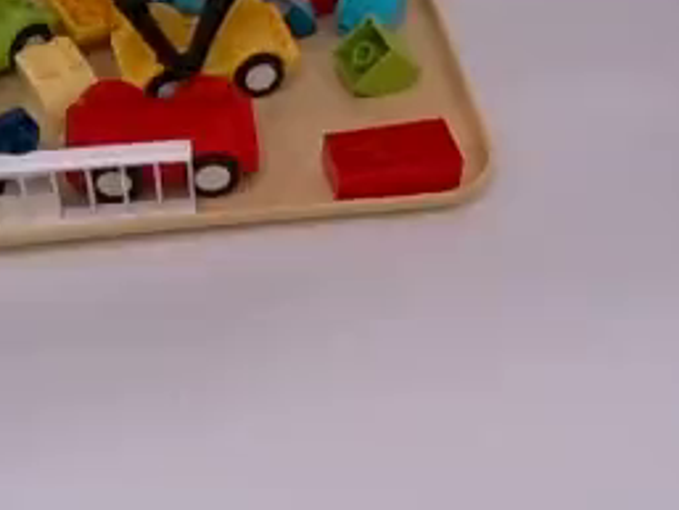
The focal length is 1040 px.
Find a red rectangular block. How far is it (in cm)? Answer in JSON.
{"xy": [410, 157], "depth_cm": 51.3}
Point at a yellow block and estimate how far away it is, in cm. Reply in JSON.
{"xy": [88, 11], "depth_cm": 58.2}
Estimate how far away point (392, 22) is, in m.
0.600
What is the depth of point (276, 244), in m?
0.507
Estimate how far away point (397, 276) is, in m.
0.495
